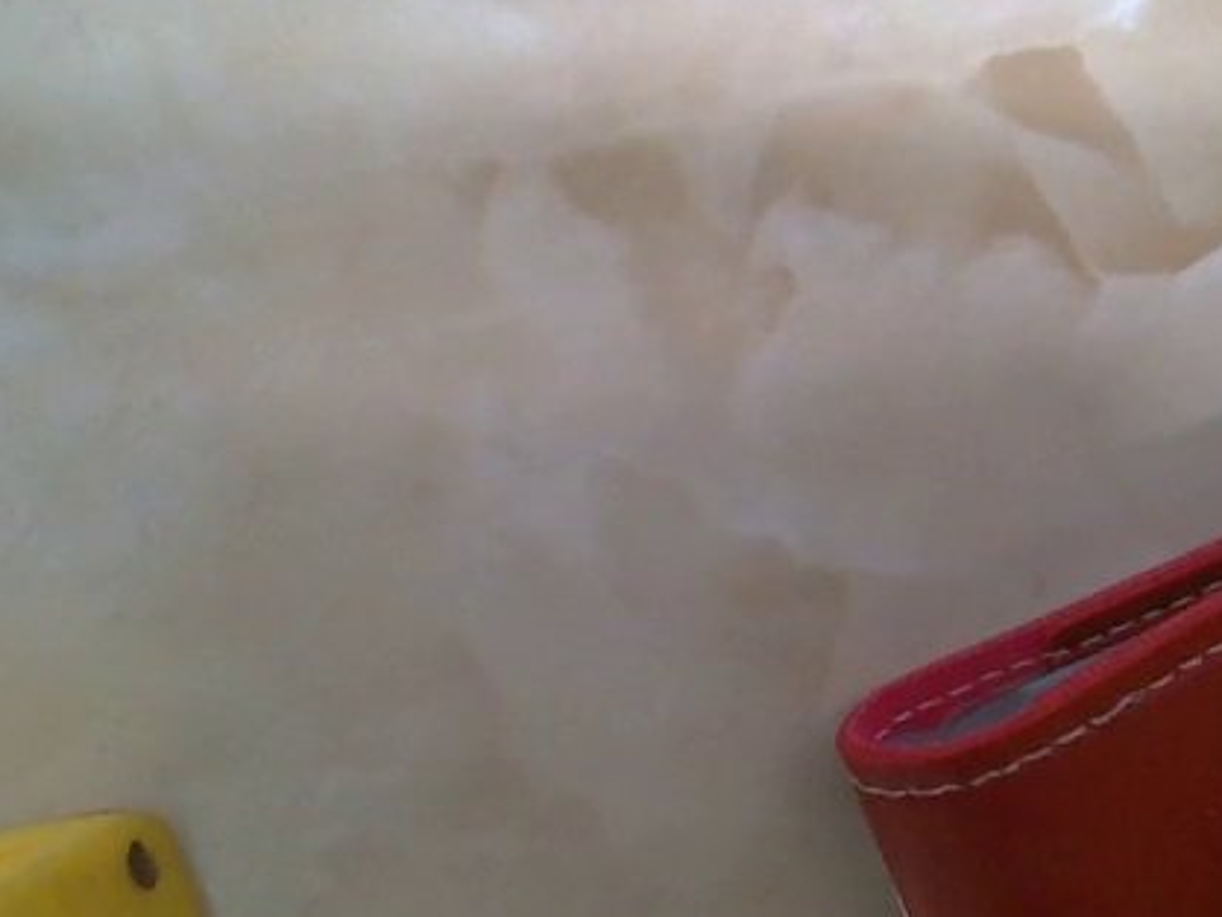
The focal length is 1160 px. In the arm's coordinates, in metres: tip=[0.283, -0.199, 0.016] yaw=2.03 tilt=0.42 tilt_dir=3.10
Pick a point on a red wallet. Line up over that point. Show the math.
Red wallet: pixel (1103, 789)
Where the gripper would land: (717, 830)
Offset right in the image ≈ 0.026 m
Offset up in the image ≈ 0.008 m
Image right, in the arm's axes = (cos(yaw), sin(yaw)) = (cos(2.03), sin(2.03)) = (-0.443, 0.896)
Image up, in the arm's axes = (-sin(yaw), cos(yaw)) = (-0.896, -0.443)
Move = offset right · image right + offset up · image up = 0.026 · (-0.443, 0.896) + 0.008 · (-0.896, -0.443) = (-0.019, 0.020) m
Goal = tip + move = (0.283, -0.199) + (-0.019, 0.020) = (0.264, -0.179) m
Distance to move = √((-0.019)² + 0.020²) = 0.028 m
Lined up before the move (within 0.02 m)? 0.028 ≥ 0.02, so no
